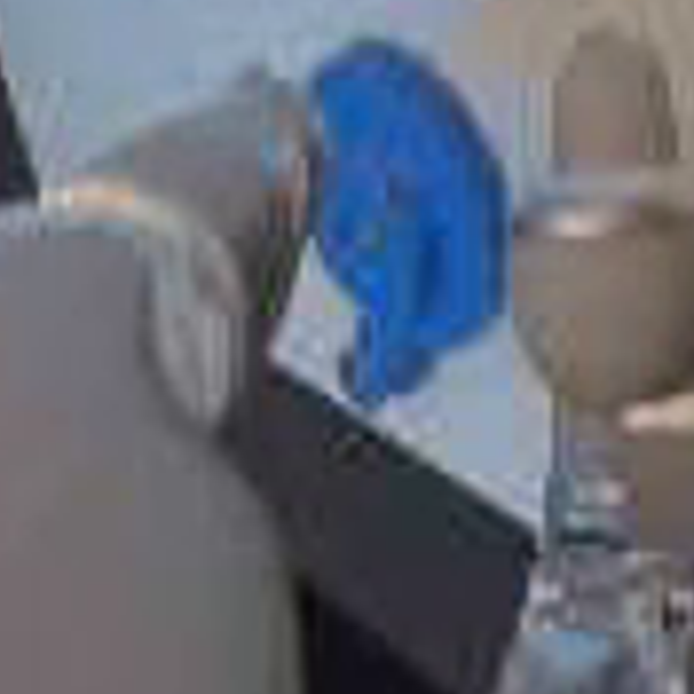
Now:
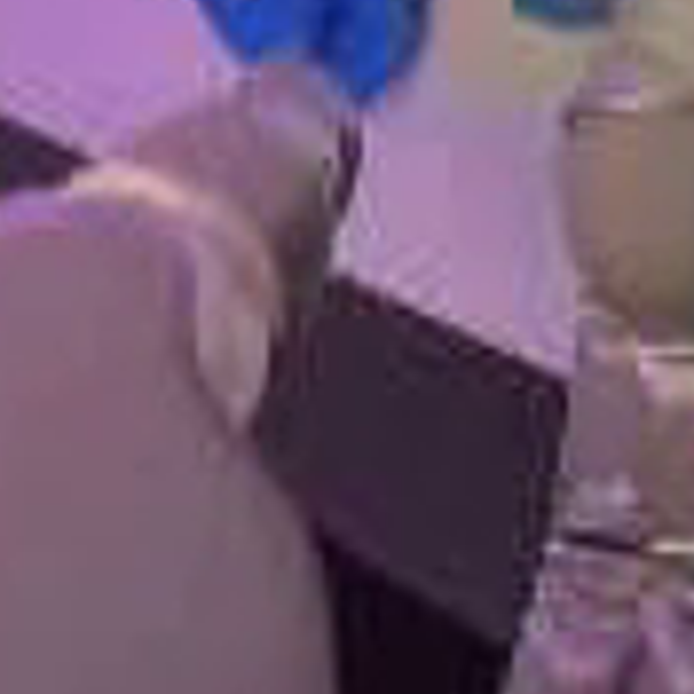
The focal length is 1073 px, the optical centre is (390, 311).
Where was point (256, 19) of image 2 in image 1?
[368, 278]
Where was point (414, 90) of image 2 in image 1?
[487, 339]
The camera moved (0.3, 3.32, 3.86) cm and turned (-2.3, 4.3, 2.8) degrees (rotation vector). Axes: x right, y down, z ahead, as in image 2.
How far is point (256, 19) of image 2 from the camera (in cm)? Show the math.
Same point in image 1: (368, 278)
Lens distortion: too large to triangulate
Estimated depth ≈ 20.9 cm
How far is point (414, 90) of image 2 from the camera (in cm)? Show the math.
Same point in image 1: (487, 339)
Lens distortion: too large to triangulate
Estimated depth ≈ 22.1 cm
